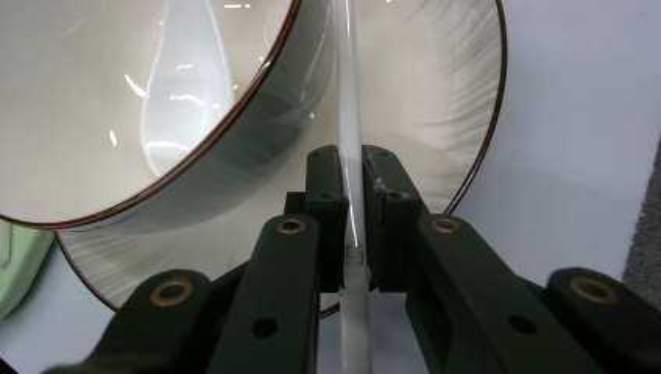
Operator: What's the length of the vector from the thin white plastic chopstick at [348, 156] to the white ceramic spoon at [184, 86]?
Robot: around 66 millimeters
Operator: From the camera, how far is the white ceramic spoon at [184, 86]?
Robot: around 120 millimeters
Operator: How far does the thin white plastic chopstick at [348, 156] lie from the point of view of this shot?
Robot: around 101 millimeters
